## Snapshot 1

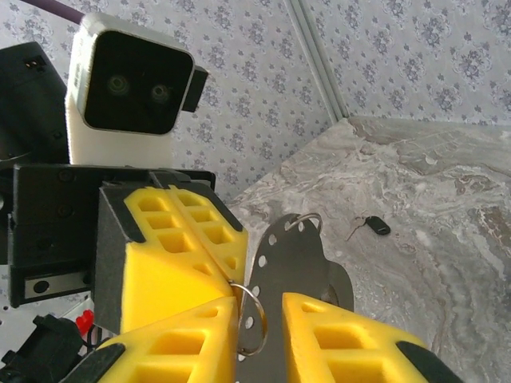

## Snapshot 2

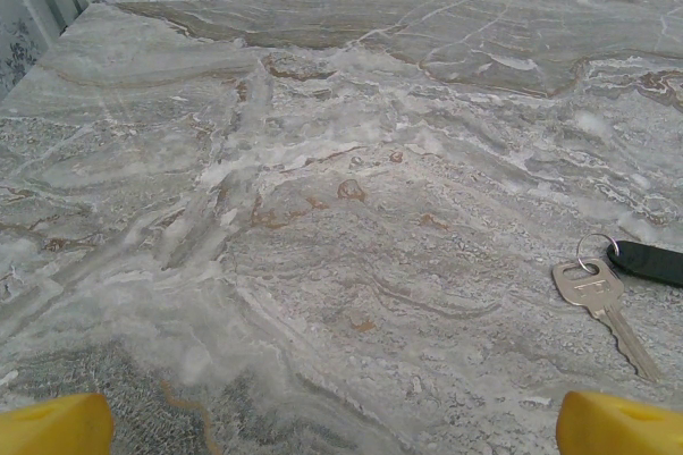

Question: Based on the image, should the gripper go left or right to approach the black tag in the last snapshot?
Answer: right

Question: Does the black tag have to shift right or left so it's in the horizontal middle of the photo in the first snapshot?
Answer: left

